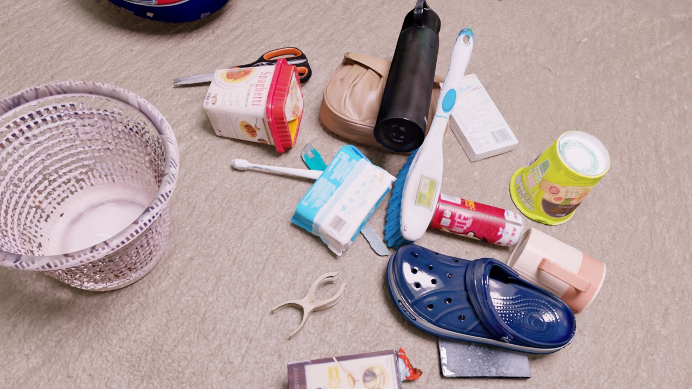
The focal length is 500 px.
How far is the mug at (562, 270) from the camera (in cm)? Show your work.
Edges: (519, 241), (597, 294)
Real size across the view ≈ 12.7 cm
Size in the image = √((597 − 519)² + (294 − 241)²) = 94 px
Depth = focal length × real size ÷ size in the image = 500 × 12.7 ÷ 94 = 67.6 cm
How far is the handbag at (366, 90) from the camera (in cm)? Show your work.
Edges: (324, 87), (432, 119)
Real size across the view ≈ 17.9 cm
Size in the image = √((432 − 324)² + (119 − 87)²) = 113 px
Depth = focal length × real size ÷ size in the image = 500 × 17.9 ÷ 113 = 79.2 cm
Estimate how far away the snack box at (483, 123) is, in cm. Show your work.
Edges: (463, 76), (509, 151)
Real size across the view ≈ 15.0 cm
Size in the image = √((509 − 463)² + (151 − 76)²) = 88 px
Depth = focal length × real size ÷ size in the image = 500 × 15.0 ÷ 88 = 85.2 cm
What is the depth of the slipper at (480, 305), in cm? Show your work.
Edges: (387, 285), (575, 319)
Real size across the view ≈ 24.4 cm
Size in the image = √((575 − 387)² + (319 − 285)²) = 191 px
Depth = focal length × real size ÷ size in the image = 500 × 24.4 ÷ 191 = 63.9 cm
